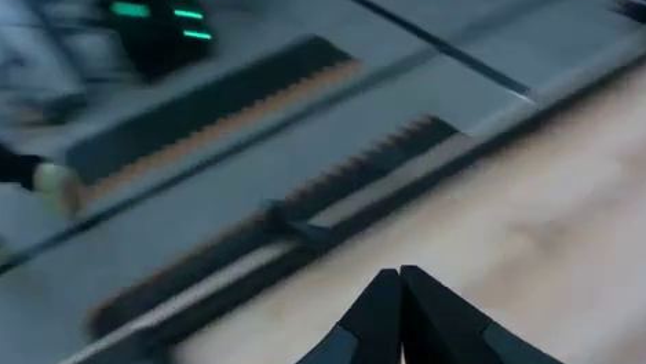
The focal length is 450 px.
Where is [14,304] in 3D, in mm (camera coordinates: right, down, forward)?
(-1107, 441, 1653)

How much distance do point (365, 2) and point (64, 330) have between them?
229.2cm

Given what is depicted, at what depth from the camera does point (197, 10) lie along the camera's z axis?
2532 mm

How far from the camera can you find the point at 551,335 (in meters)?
0.314

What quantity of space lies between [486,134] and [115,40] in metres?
2.418

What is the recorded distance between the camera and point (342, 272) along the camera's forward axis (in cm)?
39.5

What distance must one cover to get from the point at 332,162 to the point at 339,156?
38 mm

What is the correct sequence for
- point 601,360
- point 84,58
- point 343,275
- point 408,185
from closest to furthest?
point 601,360
point 343,275
point 408,185
point 84,58

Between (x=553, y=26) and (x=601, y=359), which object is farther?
(x=553, y=26)

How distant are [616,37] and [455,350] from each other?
2419 mm

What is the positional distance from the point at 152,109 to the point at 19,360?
51.80 inches

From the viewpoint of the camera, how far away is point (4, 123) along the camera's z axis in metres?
2.550

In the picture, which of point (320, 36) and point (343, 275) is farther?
point (320, 36)

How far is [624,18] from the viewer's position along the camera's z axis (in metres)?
2.064

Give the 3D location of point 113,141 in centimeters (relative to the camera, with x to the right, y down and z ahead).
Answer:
(-101.1, -19.4, 225.4)

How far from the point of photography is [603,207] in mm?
382

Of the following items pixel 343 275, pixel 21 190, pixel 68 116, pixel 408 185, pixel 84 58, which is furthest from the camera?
pixel 84 58

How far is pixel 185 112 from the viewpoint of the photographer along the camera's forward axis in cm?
229.3

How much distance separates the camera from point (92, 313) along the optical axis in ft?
5.034

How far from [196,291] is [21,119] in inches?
104.24

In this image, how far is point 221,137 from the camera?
2.080 m

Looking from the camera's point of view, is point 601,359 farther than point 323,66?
No

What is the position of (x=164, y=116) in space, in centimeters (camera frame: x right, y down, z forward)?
(-78.3, -32.2, 230.4)
